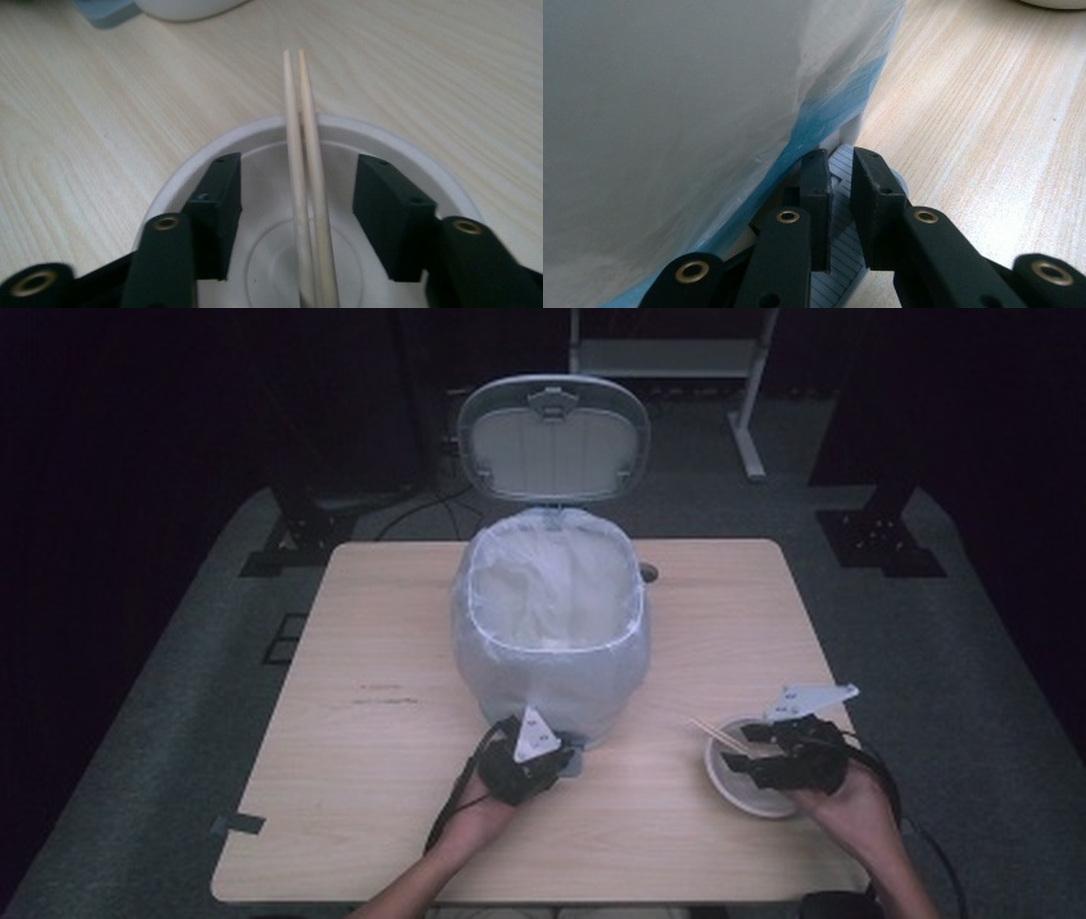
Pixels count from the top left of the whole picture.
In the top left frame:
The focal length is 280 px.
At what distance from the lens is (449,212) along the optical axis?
10.9cm

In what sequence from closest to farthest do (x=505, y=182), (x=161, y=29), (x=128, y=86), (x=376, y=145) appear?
(x=376, y=145) < (x=505, y=182) < (x=128, y=86) < (x=161, y=29)

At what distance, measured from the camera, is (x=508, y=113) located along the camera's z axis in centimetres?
17.7

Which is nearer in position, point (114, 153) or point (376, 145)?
point (376, 145)

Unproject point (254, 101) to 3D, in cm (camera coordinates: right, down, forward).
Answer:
(-1.1, -3.4, 17.9)

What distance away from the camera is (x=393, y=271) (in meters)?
0.073

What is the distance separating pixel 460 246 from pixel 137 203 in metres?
0.146

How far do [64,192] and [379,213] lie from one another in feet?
0.534

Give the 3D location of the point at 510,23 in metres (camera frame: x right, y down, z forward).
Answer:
(0.182, -0.099, 0.211)

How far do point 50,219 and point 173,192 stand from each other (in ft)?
0.301

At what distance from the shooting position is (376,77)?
0.617ft

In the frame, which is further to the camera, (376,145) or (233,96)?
(233,96)

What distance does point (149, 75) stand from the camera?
0.187 m

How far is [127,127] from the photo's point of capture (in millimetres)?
170

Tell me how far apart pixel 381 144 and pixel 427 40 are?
0.438 feet

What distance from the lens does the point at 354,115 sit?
0.575 ft

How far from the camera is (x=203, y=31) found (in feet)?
0.668
